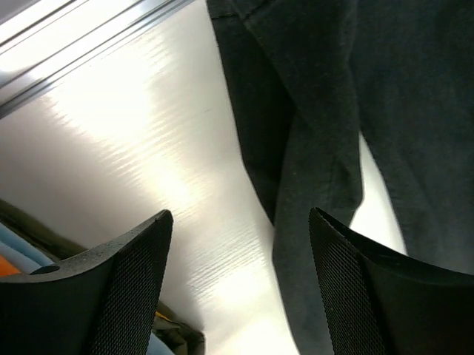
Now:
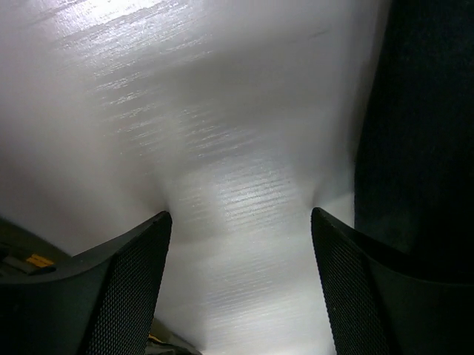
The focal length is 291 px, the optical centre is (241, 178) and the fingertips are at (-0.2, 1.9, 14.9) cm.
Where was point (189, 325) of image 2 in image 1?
[188, 304]
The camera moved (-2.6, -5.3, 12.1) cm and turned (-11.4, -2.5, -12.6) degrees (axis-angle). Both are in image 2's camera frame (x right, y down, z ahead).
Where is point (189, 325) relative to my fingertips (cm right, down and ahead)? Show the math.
In image 1: (188, 304)
Lens distortion: small
Corrected for the turn = (188, 304) rotated by (11.4, 2.5, 12.6) degrees = (185, 228)
Parallax in y = 228 - 325 = -97 px
Pixels from centre = 228 - 178 = 50 px
Depth = (focal length * move down - pixels from centre * move ahead) / parallax = (291 * (-5.3) - 50 * 12.1) / (-97) = (-1542.3 - 605) / (-97) = -2147.3 / (-97) = 22.1 cm
Right of the camera = (x - centre x) * depth / focal length = (189 - 241) * 22.1 / 291 = -3.9 cm
Down from the camera = (y - centre y) * depth / focal length = (325 - 178) * 22.1 / 291 = 11.2 cm
From the fingertips = (right, down, depth) - fingertips = (-3.9, 11.2, 22.1) - (-0.2, 1.9, 14.9) = (-3.7, 9.3, 7.2) cm
Would the fingertips close on that exact spot? no
